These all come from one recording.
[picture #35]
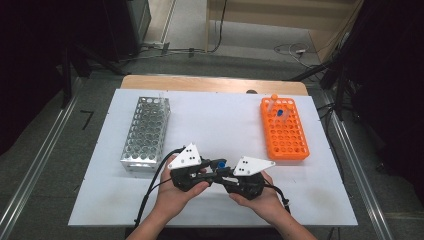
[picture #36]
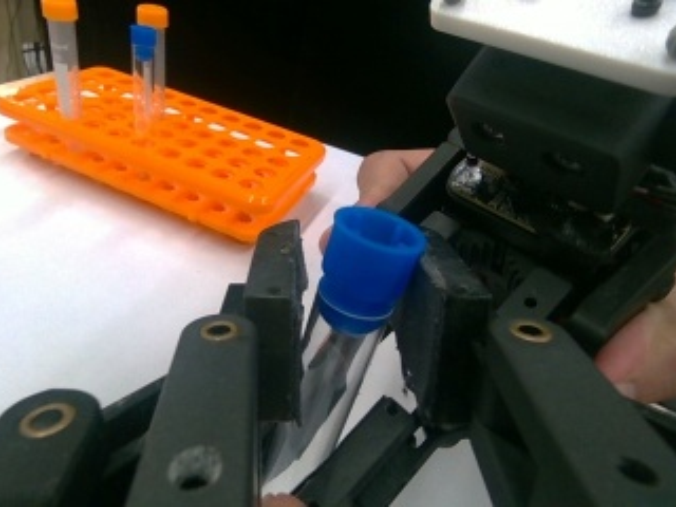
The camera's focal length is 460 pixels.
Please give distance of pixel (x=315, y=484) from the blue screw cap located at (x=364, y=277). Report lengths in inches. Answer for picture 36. 1.6in
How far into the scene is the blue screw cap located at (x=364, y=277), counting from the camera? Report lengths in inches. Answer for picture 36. 3.4in
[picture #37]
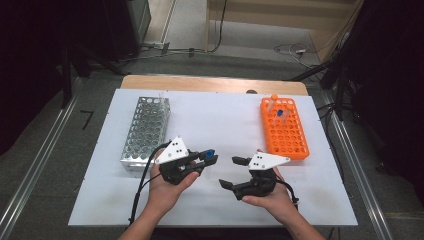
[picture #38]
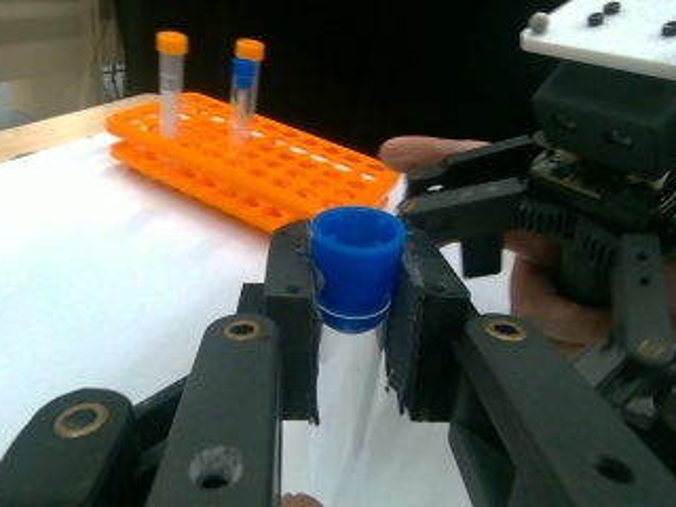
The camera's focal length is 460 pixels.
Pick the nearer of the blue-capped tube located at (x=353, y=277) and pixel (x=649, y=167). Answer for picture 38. The blue-capped tube located at (x=353, y=277)
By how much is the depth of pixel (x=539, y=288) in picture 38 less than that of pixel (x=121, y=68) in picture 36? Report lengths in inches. 42.4in
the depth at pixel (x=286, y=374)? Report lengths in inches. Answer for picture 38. 3.3in
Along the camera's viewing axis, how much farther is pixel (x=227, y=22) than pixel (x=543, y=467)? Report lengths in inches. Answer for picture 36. 40.4in
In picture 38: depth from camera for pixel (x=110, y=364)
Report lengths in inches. 9.5in
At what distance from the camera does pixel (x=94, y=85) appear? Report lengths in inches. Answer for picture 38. 65.0in
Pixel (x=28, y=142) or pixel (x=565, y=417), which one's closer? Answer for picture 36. Pixel (x=565, y=417)
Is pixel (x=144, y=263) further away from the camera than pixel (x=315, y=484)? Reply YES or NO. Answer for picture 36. YES
